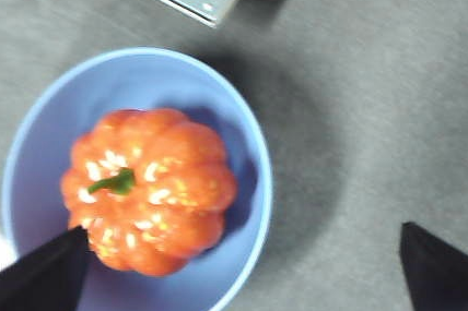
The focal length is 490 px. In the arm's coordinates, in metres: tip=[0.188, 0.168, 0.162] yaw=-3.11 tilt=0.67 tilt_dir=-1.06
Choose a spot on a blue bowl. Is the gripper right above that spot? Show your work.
Blue bowl: at (126, 308)
Going straight down, the gripper lands at: (335, 234)
Gap right in the image ~ -0.095 m
Gap up in the image ~ -0.036 m
Image right, in the arm's axes = (cos(yaw), sin(yaw)) = (cos(-3.11), sin(-3.11)) = (-1.000, -0.032)
Image up, in the arm's axes = (-sin(yaw), cos(yaw)) = (0.032, -1.000)
Move = gap right * image right + gap up * image up = -0.095 * (-1.000, -0.032) + (-0.036) * (0.032, -1.000) = (0.094, 0.039) m
Goal = tip + move = (0.188, 0.168) + (0.094, 0.039) = (0.282, 0.207) m
Length of the move = sqrt(0.094**2 + 0.039**2) = 0.102 m
Lined up (within 0.02 m)? 0.102 >= 0.02, so no
